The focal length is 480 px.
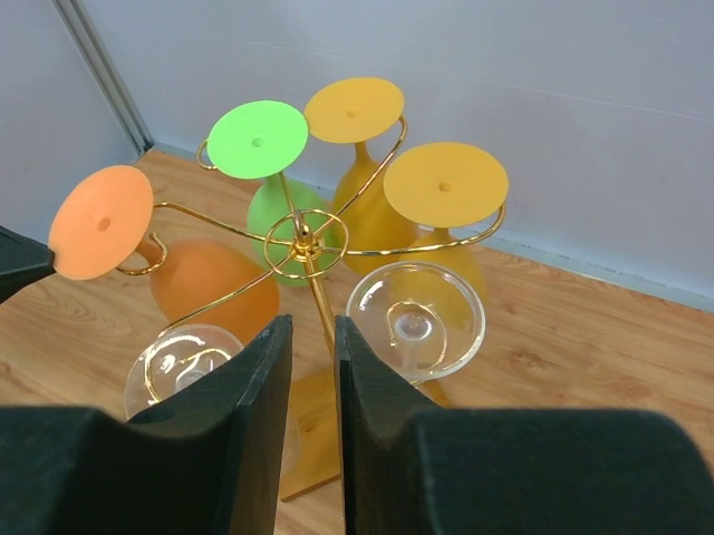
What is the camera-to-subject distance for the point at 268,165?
0.319m

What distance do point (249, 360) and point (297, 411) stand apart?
0.476 meters

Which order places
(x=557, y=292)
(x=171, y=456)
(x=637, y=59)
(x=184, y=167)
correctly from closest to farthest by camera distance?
(x=171, y=456) → (x=637, y=59) → (x=557, y=292) → (x=184, y=167)

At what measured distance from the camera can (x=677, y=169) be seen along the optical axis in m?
0.530

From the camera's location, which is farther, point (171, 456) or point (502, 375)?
point (502, 375)

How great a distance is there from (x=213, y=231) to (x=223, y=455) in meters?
0.728

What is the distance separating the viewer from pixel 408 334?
0.247 metres

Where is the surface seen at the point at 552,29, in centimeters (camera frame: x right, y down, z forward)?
(19.1, -23.3, 47.4)

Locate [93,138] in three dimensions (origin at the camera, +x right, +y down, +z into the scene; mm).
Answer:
(-476, -233, 835)

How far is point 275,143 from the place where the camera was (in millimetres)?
331

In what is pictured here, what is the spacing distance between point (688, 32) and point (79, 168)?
0.882 meters

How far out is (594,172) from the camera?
574 mm

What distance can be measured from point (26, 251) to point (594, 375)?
1.900ft

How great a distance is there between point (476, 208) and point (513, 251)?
43.6cm

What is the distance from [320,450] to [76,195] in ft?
1.209

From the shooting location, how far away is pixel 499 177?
29.7cm

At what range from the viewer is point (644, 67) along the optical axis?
0.467 m

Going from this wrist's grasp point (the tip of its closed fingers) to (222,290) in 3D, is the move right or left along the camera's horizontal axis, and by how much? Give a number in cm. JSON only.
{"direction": "left", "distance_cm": 7.4}

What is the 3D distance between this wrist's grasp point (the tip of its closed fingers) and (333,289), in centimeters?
52.4

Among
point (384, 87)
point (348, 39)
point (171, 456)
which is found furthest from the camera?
point (348, 39)

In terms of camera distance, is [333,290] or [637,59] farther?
[333,290]

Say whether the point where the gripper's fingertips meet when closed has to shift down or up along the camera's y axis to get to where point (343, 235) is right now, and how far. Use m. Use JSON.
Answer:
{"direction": "up", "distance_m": 0.040}

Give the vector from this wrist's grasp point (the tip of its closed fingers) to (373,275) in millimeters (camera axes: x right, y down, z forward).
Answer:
(22, -14, 115)

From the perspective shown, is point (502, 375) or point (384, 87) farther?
point (502, 375)

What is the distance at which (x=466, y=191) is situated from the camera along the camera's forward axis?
0.295m

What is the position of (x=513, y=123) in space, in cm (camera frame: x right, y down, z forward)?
(18.3, -16.9, 57.0)

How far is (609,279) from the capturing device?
656 millimetres
